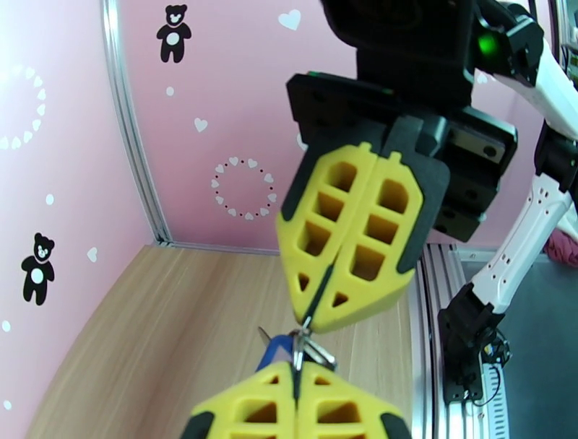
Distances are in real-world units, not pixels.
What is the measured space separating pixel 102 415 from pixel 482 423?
0.641 m

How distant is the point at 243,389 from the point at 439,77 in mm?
128

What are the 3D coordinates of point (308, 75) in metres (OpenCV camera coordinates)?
(0.006, -0.067, 0.122)

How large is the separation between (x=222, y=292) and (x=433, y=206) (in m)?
0.591

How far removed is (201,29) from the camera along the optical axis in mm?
529

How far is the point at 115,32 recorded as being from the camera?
536 mm

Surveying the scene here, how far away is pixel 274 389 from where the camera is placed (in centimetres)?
7.2

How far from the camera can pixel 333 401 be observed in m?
0.069

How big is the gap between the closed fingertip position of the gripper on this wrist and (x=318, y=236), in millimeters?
49

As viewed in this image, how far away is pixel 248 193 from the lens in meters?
0.740

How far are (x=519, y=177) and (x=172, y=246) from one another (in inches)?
36.53

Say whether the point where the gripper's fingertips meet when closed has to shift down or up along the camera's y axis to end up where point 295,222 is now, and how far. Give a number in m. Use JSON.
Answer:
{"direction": "up", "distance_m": 0.050}

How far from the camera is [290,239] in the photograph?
0.106 m

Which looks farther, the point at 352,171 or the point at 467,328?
the point at 467,328

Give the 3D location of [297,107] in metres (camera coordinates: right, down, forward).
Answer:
(0.001, -0.055, 0.132)

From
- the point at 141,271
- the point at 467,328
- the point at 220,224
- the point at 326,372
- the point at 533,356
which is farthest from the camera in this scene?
the point at 220,224

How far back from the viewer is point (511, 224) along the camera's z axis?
612mm

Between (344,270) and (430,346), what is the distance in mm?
479

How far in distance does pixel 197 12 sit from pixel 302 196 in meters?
0.648

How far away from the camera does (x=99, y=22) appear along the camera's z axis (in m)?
0.497

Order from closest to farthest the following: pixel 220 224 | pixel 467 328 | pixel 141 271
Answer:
1. pixel 467 328
2. pixel 141 271
3. pixel 220 224

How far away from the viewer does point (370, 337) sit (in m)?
0.497

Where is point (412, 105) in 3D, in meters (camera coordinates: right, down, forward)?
(0.046, -0.048, 0.106)

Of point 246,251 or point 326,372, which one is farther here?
point 246,251

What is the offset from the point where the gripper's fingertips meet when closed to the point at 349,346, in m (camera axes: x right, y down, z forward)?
(0.089, 0.157, 0.397)

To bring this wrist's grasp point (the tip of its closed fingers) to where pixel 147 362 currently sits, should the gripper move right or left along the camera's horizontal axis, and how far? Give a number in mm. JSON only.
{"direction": "left", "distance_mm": 285}

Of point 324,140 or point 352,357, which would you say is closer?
point 324,140
